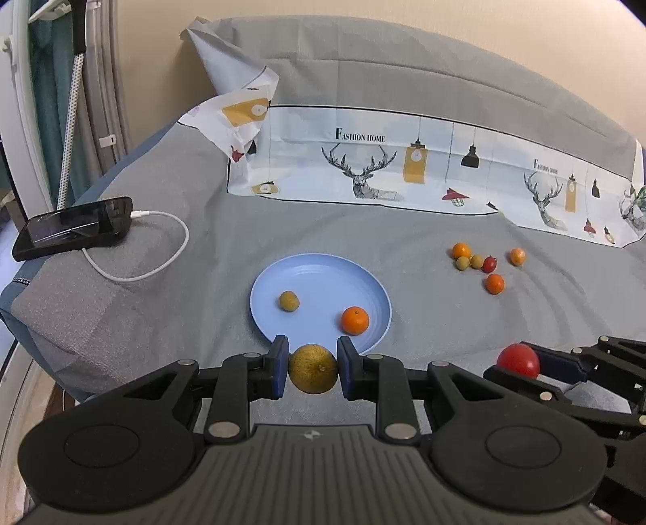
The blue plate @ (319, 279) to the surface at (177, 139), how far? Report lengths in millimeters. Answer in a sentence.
I get 347 mm.

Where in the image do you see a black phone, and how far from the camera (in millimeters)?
(75, 227), 249 mm

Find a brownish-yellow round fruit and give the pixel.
(313, 368)

